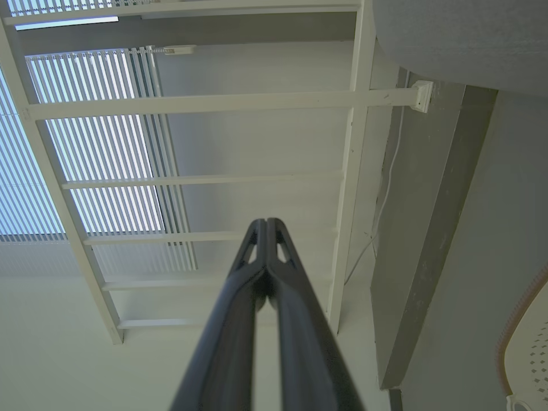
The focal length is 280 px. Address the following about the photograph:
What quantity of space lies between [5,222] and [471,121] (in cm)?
161.1

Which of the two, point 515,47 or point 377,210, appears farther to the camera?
point 377,210

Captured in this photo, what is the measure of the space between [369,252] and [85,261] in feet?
3.227

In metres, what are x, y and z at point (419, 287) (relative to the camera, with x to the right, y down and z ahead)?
(0.438, 0.248, 0.863)

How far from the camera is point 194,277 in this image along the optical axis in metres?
1.125

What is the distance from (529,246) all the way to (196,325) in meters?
1.012

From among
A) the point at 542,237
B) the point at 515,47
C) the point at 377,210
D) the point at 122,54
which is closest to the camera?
the point at 515,47

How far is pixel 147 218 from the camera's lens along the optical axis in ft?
3.380

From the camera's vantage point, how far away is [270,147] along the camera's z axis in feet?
3.328

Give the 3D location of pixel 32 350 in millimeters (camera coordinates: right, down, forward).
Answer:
(-946, 569, 1004)

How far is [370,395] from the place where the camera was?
3.454 ft

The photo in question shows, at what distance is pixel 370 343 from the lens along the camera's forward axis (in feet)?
3.620

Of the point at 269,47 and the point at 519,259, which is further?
the point at 269,47

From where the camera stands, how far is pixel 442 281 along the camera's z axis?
0.758m

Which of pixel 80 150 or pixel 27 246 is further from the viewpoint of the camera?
pixel 27 246

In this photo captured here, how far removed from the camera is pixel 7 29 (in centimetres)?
57.7

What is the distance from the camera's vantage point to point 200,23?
75.8 cm

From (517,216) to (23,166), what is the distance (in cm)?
145.4

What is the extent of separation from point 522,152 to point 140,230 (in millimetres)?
1120

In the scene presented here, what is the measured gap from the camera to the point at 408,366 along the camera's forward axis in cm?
95.1

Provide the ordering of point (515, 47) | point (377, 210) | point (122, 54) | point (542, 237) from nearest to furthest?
1. point (515, 47)
2. point (542, 237)
3. point (122, 54)
4. point (377, 210)

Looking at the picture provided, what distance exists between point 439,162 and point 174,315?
101.5 cm

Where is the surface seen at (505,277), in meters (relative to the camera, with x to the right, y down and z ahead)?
(0.461, 0.143, 0.568)
